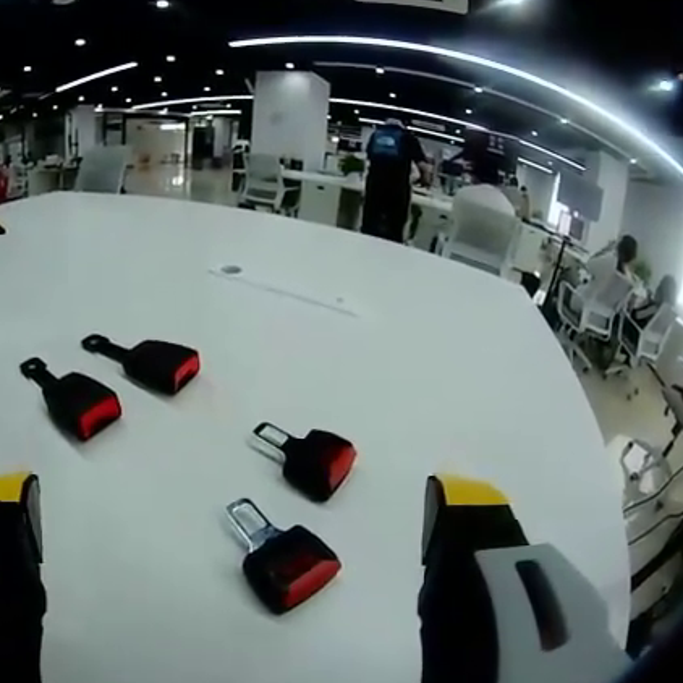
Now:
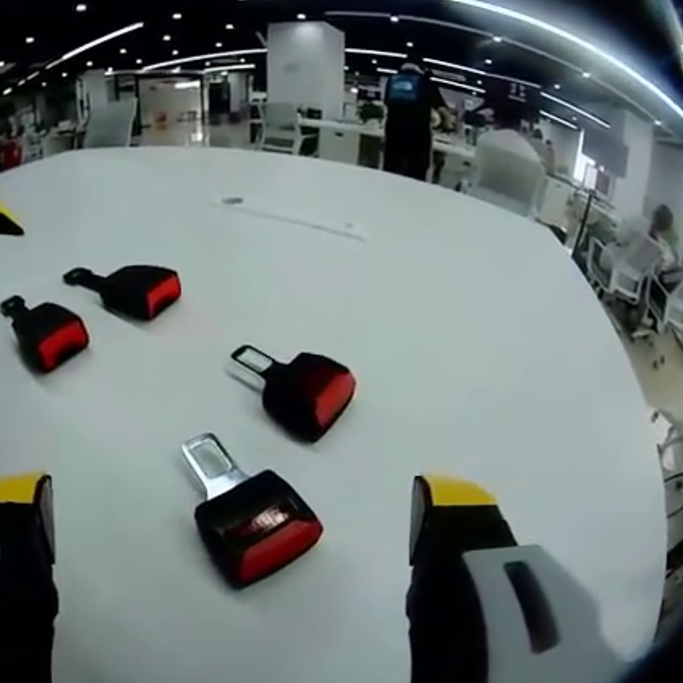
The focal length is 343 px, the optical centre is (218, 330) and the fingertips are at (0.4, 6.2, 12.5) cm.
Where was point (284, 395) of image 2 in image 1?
[302, 466]
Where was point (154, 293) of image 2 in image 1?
[179, 371]
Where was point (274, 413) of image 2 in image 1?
[292, 479]
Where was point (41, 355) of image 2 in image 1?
[79, 426]
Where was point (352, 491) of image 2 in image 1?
[358, 537]
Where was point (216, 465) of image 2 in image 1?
[254, 524]
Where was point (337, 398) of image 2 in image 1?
[344, 467]
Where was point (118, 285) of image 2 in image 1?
[141, 359]
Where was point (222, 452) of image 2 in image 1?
[258, 513]
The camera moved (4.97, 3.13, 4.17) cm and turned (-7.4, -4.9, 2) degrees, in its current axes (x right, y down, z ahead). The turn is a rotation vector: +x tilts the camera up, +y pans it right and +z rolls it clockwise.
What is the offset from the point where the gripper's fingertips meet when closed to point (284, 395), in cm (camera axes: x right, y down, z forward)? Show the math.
Same point in image 1: (302, 466)
Lens distortion: too large to triangulate
Estimated depth: about 21.5 cm
Right of the camera = (x - centre x) * depth / focal length = (284 - 218) * 21.5 / 343 = 4.1 cm
Down from the camera = (y - centre y) * depth / focal length = (395 - 330) * 21.5 / 343 = 4.1 cm
From the fingertips = (right, down, depth) - fingertips = (4.1, 4.1, 21.5) - (0.4, 6.2, 12.5) = (3.7, -2.1, 9.0) cm
If I closed now, would that point be between the fingertips? no
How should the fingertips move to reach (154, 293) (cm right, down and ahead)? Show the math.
Same point in image 1: (179, 371)
Lens distortion: small
Without the rotation = (179, 371) rotated by (7.4, 4.9, -2) degrees = (209, 327)
Shift in x = 209 - 154 = 55 px
Pixels from centre = 209 - 218 = -9 px
Depth = (focal length * move right - pixels from centre * move ahead) / shift = (343 * 4.97 - (-9) * 4.17) / 55 = (1704.71 - (-37.53)) / 55 = 1742.24 / 55 = 31.7 cm
Right of the camera = (x - centre x) * depth / focal length = (154 - 218) * 31.7 / 343 = -5.9 cm
Down from the camera = (y - centre y) * depth / focal length = (293 - 330) * 31.7 / 343 = -3.4 cm
From the fingertips = (right, down, depth) - fingertips = (-5.9, -3.4, 31.7) - (0.4, 6.2, 12.5) = (-6.3, -9.6, 19.2) cm
If I closed now, would that point be between the fingertips? no
